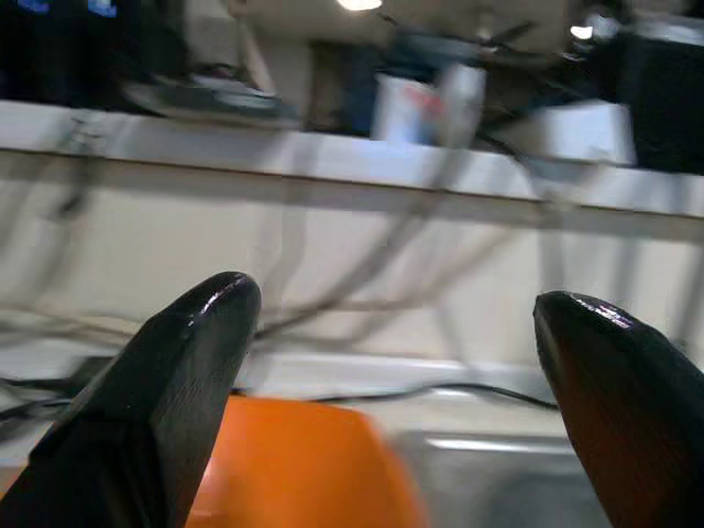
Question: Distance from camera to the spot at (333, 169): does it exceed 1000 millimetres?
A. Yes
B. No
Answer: B

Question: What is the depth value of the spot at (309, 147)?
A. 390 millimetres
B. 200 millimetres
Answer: A

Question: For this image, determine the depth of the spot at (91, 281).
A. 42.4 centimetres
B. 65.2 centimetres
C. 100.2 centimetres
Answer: A

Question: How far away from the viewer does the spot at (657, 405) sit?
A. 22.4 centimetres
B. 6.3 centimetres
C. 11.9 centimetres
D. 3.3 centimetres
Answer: B

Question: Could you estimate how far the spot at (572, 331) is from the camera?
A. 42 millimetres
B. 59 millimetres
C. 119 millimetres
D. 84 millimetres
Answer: D

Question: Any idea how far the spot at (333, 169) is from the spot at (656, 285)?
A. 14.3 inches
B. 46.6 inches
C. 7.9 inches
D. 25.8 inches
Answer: A

